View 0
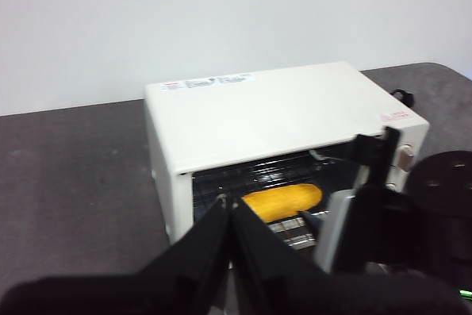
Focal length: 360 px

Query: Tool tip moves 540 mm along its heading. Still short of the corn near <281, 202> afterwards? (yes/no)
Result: no
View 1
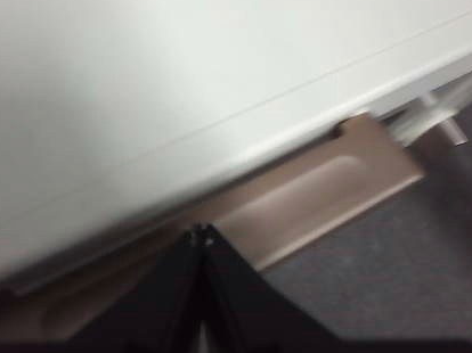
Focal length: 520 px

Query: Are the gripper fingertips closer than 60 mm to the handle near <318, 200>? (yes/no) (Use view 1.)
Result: yes
